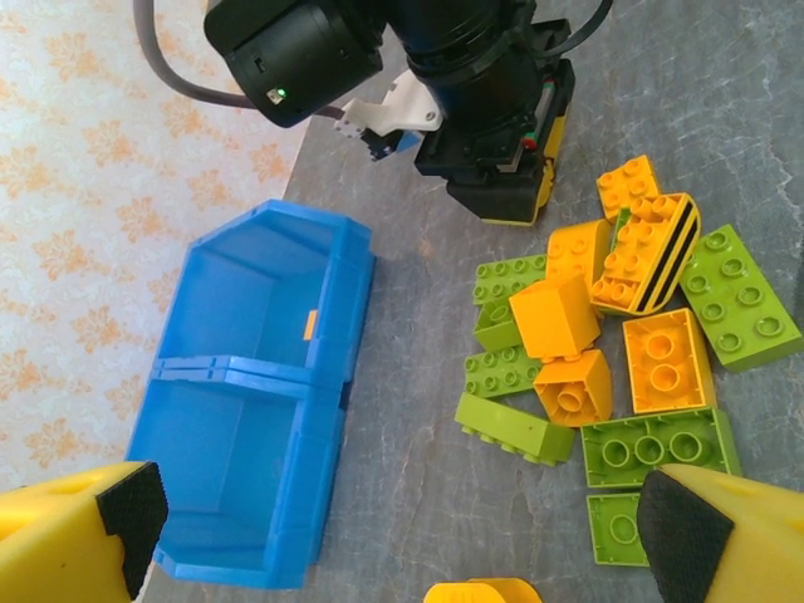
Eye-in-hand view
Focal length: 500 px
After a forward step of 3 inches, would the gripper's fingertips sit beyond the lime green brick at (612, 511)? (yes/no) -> No
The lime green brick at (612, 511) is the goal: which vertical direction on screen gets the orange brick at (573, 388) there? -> Down
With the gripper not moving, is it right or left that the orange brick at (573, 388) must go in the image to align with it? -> Left
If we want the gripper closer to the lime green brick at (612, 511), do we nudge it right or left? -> Right
